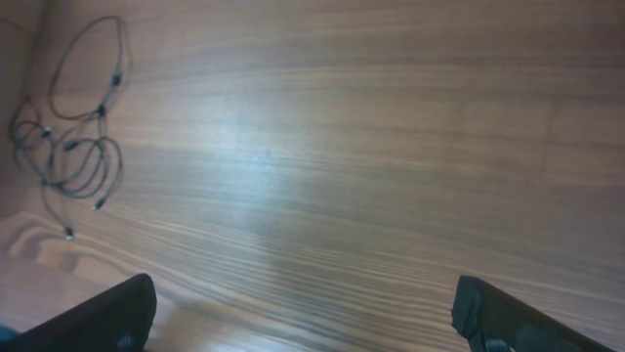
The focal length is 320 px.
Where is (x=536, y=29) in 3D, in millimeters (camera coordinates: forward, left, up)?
(408, -296, 189)

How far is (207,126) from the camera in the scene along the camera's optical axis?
0.57 meters

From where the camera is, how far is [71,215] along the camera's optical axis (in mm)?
651

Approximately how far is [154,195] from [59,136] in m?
0.33

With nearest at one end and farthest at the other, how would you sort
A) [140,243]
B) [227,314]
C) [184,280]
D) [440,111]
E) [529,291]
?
[529,291], [440,111], [227,314], [184,280], [140,243]

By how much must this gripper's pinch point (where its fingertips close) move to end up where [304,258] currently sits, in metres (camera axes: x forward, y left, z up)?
(0.370, 0.007, -0.087)

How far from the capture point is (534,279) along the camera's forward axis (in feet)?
1.20

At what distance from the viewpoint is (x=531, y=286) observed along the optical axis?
1.198 ft

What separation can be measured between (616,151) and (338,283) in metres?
0.37

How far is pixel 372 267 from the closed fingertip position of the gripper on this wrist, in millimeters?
358

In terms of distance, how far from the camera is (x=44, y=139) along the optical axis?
726 millimetres

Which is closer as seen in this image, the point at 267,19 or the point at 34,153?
the point at 267,19

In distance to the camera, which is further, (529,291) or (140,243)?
(140,243)

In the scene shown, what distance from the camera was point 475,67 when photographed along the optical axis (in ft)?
1.40

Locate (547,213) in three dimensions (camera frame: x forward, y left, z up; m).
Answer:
(0.371, -0.282, -0.046)

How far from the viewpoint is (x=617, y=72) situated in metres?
0.37

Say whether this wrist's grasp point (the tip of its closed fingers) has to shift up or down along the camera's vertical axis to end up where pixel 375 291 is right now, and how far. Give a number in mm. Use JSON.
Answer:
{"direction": "down", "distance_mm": 121}

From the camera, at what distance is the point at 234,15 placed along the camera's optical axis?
590 mm

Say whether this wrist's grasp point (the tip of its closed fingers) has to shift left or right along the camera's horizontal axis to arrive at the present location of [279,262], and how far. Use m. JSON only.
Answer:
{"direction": "left", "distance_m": 0.044}

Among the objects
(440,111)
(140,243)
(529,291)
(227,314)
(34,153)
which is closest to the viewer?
(529,291)

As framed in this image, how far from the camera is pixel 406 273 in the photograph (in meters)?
0.41

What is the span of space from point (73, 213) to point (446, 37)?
0.76 meters

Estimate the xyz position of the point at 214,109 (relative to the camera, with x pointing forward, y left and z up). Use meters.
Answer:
(0.568, 0.170, 0.119)

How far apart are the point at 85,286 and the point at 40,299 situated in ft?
0.43

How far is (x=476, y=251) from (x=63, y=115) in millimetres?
863

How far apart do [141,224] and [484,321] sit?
61.7cm

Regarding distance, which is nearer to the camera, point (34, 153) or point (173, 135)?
point (173, 135)
